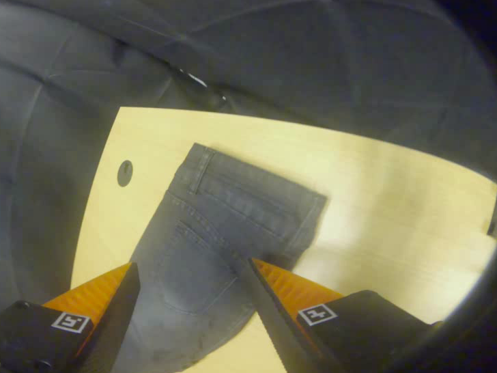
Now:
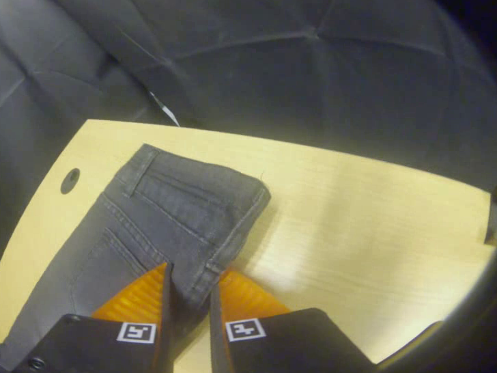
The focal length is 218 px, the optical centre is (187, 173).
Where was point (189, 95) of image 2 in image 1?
[214, 66]
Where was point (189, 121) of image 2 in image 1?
[220, 87]
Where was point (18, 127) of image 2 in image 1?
[54, 130]
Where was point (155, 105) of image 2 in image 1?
[179, 75]
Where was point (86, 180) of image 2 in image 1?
[141, 171]
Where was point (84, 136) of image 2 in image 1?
[124, 125]
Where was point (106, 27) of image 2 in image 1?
[106, 17]
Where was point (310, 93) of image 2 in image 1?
[333, 51]
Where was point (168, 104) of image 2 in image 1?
[193, 72]
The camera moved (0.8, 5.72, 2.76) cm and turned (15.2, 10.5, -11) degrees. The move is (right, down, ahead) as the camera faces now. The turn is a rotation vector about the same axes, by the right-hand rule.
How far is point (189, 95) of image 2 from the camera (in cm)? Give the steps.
Same point in image 1: (214, 66)
Lens distortion: too large to triangulate
Depth by eye ≈ 51.6 cm
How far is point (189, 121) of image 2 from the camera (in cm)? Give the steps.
Same point in image 1: (220, 87)
Lens distortion: too large to triangulate
Depth by eye ≈ 63.2 cm
